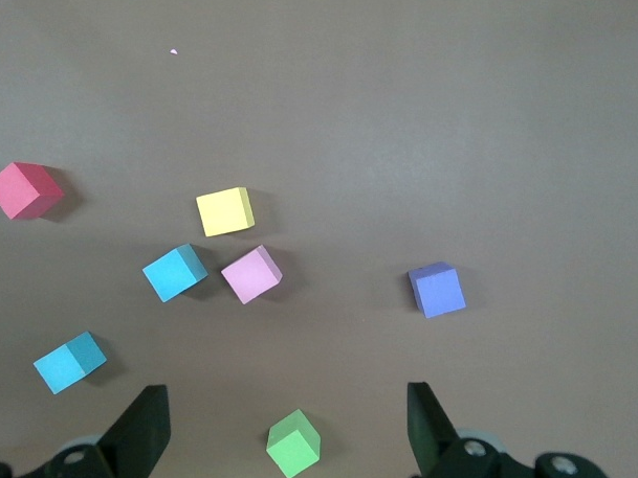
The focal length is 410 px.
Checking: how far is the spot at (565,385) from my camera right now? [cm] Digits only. 64.2
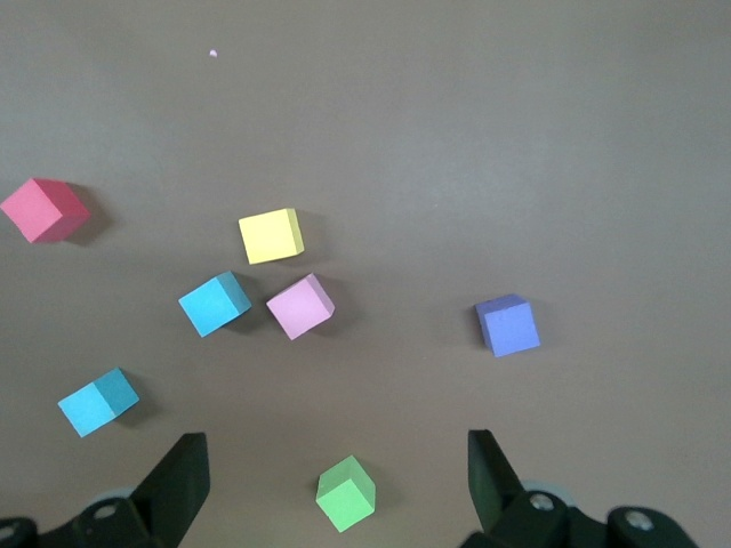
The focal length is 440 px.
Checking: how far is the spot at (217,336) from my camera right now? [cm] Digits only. 63.6
